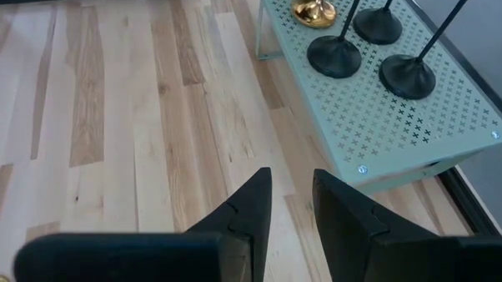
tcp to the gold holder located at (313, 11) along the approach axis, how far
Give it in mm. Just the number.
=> 313
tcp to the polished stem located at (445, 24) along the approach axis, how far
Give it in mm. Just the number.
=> 202
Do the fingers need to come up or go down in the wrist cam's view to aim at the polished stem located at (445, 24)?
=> up
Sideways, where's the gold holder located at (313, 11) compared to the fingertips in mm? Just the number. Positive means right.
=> 54
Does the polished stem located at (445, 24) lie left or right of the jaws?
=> right
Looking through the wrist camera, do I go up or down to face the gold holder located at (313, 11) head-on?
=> up
